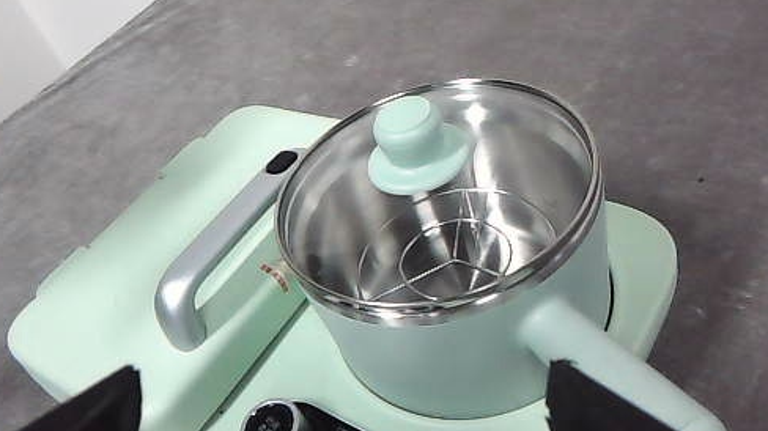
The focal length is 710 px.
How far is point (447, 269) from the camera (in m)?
0.36
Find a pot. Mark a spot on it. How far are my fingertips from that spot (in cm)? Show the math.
Where the fingertips would meet: pixel (348, 386), depth ~ 12.3 cm
Pot: pixel (441, 225), depth ~ 36.7 cm
Ahead = object depth - fingertip depth = 36.7 - 12.3 = 24.4 cm
Right of the fingertips ~ 5.0 cm
Down from the fingertips ~ -2.5 cm
Total distance = sqrt(ahead**2 + right**2 + down**2) = sqrt(24.4**2 + 5.0**2 + (-2.5)**2) = 25.0 cm
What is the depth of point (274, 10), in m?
0.90
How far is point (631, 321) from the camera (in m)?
0.36
